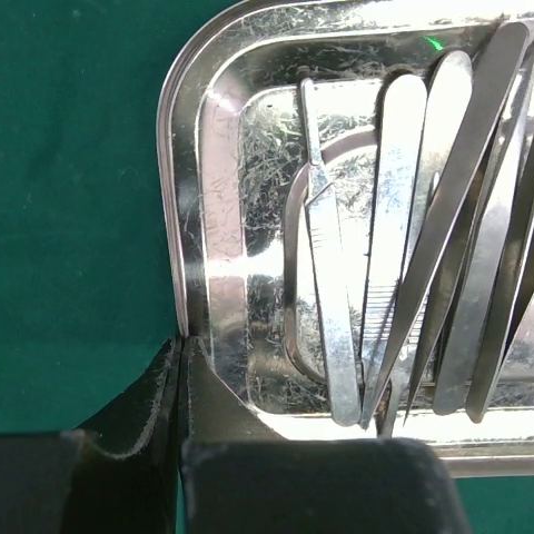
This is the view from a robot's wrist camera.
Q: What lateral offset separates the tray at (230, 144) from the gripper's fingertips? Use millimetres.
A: right: 14
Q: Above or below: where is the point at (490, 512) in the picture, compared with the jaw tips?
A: below
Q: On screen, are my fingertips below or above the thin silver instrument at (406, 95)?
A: below
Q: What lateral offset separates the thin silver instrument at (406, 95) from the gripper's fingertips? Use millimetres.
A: right: 63
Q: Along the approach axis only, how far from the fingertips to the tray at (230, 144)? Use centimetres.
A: 3
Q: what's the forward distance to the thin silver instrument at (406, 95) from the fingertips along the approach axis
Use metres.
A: 0.03
